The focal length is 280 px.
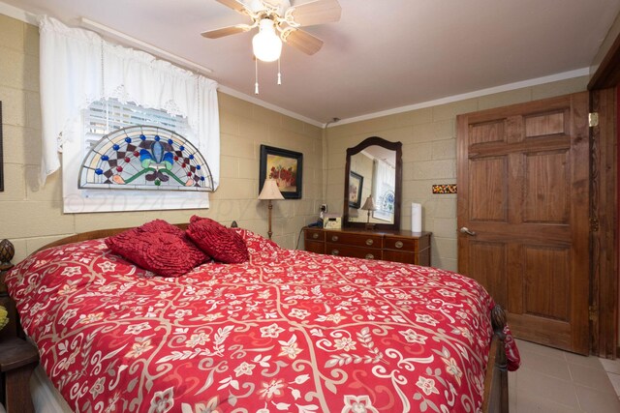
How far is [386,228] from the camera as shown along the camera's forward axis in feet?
11.1

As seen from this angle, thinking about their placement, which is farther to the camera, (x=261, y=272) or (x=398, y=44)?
(x=398, y=44)

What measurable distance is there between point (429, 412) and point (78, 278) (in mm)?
1562

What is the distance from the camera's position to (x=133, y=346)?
84 centimetres

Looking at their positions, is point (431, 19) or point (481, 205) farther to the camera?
point (481, 205)

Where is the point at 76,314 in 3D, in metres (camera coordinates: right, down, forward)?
(-0.91, 0.42, 1.08)

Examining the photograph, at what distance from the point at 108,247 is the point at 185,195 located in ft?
2.87

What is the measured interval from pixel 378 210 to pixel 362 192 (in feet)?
1.02

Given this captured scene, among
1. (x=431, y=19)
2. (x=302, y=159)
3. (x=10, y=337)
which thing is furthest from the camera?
(x=302, y=159)

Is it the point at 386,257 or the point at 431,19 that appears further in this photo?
the point at 386,257

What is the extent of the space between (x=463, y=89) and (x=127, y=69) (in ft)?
9.90

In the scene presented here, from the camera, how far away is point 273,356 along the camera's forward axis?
759 millimetres

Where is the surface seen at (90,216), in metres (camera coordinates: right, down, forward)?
(-1.52, 0.07, 1.92)

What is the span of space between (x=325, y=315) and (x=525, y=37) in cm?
235

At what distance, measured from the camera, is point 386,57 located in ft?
7.28

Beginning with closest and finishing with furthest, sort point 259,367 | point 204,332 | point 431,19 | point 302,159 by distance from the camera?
1. point 259,367
2. point 204,332
3. point 431,19
4. point 302,159

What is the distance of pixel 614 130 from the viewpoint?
218 cm

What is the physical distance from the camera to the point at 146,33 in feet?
6.26

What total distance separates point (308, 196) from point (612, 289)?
3.01 metres

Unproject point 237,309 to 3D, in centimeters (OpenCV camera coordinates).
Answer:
(-29, 41, 110)

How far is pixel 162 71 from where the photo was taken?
2217 mm

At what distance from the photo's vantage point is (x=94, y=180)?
1.90 meters

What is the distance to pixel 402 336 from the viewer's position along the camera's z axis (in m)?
0.87
